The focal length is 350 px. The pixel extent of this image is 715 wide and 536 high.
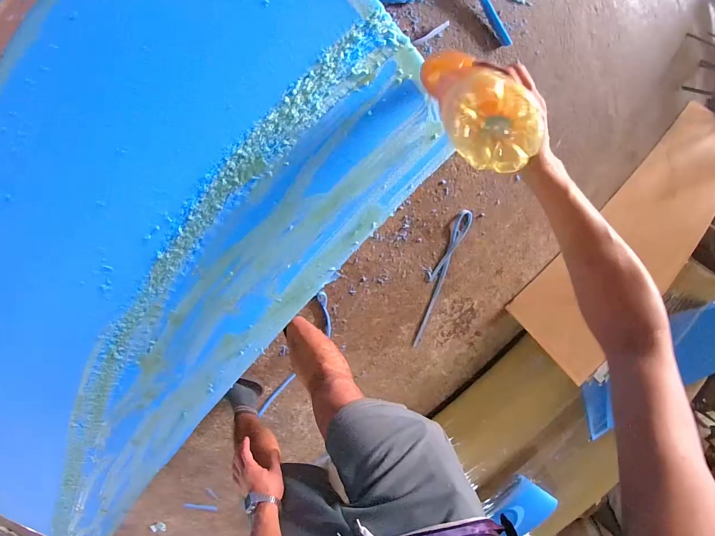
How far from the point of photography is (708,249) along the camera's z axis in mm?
994

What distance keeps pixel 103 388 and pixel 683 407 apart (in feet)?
2.514

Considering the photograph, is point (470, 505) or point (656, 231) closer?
point (470, 505)

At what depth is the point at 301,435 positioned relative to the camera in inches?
49.41

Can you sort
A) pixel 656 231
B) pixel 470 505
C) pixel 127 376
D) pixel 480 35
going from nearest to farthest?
1. pixel 470 505
2. pixel 127 376
3. pixel 480 35
4. pixel 656 231

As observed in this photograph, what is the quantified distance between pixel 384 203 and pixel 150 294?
363 mm

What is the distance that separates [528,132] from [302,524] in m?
0.588

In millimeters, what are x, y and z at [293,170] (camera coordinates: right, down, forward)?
(-84, -126, 434)

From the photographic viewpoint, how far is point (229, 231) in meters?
0.438

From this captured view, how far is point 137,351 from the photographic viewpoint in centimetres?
45.6

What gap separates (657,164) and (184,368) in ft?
6.270

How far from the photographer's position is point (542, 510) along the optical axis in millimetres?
1260

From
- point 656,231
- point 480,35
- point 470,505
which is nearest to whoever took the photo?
point 470,505

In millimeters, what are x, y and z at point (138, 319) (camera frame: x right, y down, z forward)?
(-325, 71, 434)

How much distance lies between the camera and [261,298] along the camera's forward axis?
20.02 inches

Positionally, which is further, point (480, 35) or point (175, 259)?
point (480, 35)

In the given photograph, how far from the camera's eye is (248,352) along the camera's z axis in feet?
1.785

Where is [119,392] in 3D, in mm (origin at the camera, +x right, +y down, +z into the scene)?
(-424, 208, 475)

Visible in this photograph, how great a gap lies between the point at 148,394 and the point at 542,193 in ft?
2.180

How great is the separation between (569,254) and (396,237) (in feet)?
2.305

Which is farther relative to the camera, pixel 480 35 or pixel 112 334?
pixel 480 35

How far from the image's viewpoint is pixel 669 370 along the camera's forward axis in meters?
0.190

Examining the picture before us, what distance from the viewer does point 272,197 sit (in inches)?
17.33
